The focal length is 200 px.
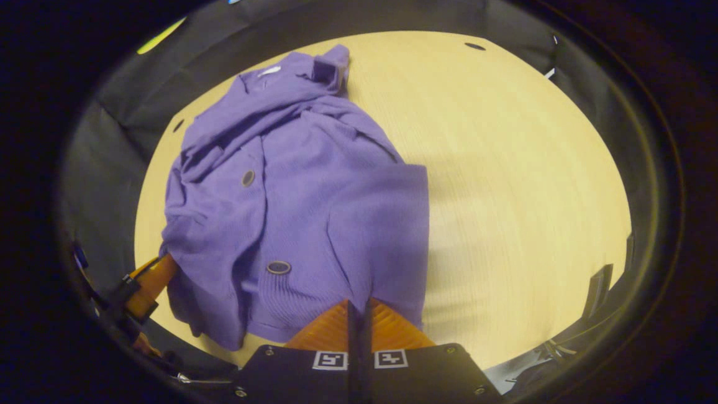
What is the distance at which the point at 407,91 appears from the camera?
0.219m

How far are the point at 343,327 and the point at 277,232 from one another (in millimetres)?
115

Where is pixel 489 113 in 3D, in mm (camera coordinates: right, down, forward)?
(159, -125, 182)

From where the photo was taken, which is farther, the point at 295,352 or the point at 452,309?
the point at 452,309

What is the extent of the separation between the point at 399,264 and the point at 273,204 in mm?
134

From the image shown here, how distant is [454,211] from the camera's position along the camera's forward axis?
0.516 ft

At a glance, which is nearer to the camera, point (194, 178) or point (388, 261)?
point (388, 261)

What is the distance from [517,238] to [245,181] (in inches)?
11.50

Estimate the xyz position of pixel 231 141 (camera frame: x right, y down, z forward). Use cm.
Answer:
(-17.7, -9.8, 22.5)

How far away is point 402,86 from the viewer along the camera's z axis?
225 millimetres

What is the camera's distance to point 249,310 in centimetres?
15.3

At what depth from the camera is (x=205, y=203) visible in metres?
0.204

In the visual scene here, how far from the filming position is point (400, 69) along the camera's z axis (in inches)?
9.51

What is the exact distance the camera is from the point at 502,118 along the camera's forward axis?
17.6 centimetres

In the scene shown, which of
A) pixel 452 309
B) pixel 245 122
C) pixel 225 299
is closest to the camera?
pixel 452 309

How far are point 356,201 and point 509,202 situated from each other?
0.467 ft

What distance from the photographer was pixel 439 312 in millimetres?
131

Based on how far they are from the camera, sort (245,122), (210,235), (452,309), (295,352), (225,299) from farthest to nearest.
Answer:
(245,122)
(210,235)
(225,299)
(452,309)
(295,352)

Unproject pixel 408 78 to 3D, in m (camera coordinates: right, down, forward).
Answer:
(0.071, -0.203, 0.229)

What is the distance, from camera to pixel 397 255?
143 mm

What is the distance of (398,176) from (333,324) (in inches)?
5.24

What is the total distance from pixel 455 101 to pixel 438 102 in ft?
0.078

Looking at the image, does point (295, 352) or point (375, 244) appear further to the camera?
point (375, 244)
